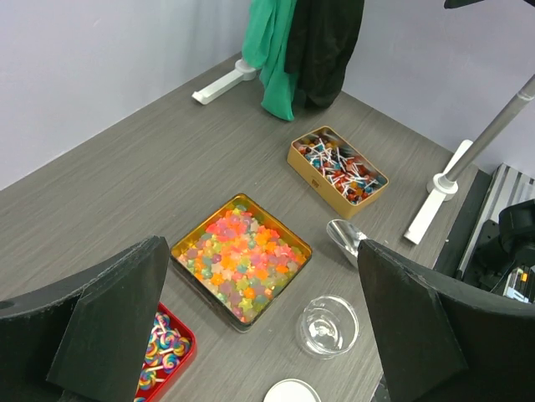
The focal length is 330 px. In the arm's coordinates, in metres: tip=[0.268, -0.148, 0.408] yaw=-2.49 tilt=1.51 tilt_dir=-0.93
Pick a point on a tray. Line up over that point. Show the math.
Tray: at (266, 275)
Spot straight below the gripper: (234, 379)
Offset right in the image ≈ 0.045 m
Offset up in the image ≈ 0.153 m
Image right, in the arm's axes = (cos(yaw), sin(yaw)) = (cos(-2.49), sin(-2.49)) = (-0.795, -0.606)
Image up, in the arm's axes = (-sin(yaw), cos(yaw)) = (0.606, -0.795)
Move = offset right * image right + offset up * image up = 0.045 * (-0.795, -0.606) + 0.153 * (0.606, -0.795) = (0.057, -0.149) m
New position = tip + move = (0.268, -0.148) + (0.057, -0.149) = (0.325, -0.297) m
Length of the move = sqrt(0.057^2 + (-0.149)^2) = 0.160 m
Lined up to begin with (within 0.02 m)? 0.160 >= 0.02, so no
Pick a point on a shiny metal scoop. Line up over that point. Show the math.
Shiny metal scoop: at (344, 234)
Spot straight below the gripper: (234, 379)
Offset right in the image ≈ 0.177 m
Offset up in the image ≈ 0.215 m
Image right, in the arm's axes = (cos(yaw), sin(yaw)) = (cos(-2.49), sin(-2.49)) = (-0.795, -0.606)
Image up, in the arm's axes = (-sin(yaw), cos(yaw)) = (0.606, -0.795)
Move = offset right * image right + offset up * image up = 0.177 * (-0.795, -0.606) + 0.215 * (0.606, -0.795) = (-0.010, -0.278) m
New position = tip + move = (0.268, -0.148) + (-0.010, -0.278) = (0.258, -0.426) m
Length of the move = sqrt((-0.010)^2 + (-0.278)^2) = 0.278 m
Lined up to begin with (within 0.02 m)? 0.278 >= 0.02, so no
